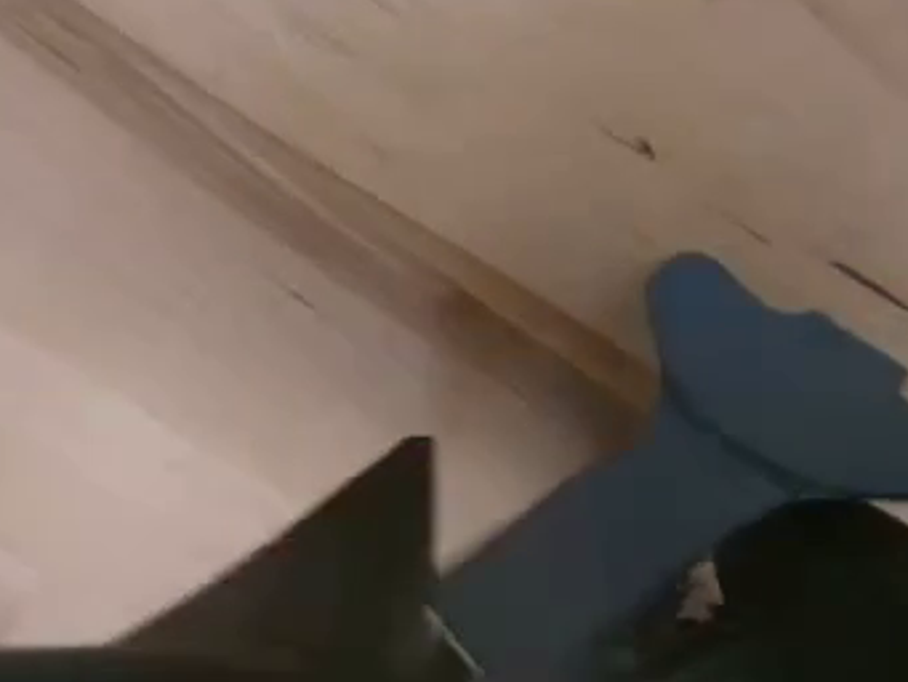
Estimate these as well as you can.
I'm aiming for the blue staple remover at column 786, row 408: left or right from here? right
